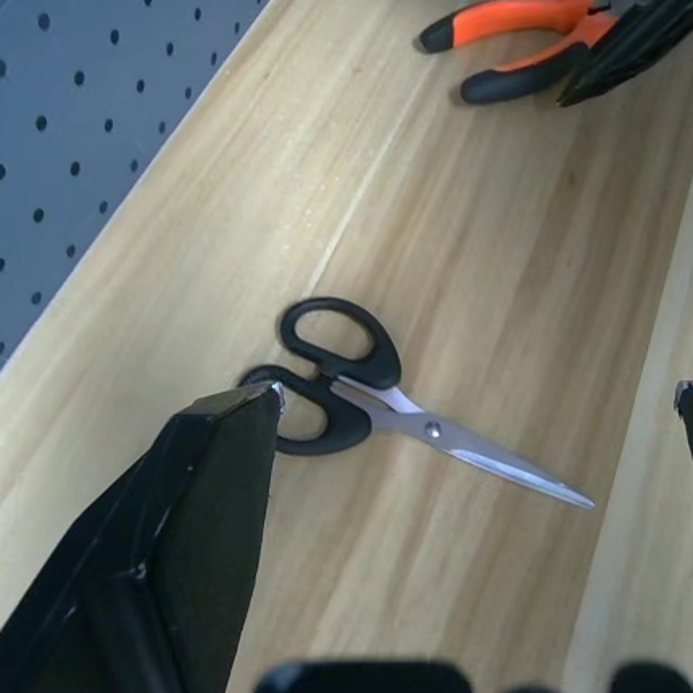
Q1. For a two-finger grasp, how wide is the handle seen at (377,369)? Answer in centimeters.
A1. Probably around 3.1 centimeters.

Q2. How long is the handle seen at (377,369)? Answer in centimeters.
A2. I'd put the handle seen at (377,369) at 5.3 centimeters.

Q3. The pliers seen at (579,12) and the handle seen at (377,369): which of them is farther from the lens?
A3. The pliers sits farther back.

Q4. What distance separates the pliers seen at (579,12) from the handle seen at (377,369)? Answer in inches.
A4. It's about 8.6 inches.

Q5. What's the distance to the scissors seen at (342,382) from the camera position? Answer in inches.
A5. Approximately 10.0 inches.

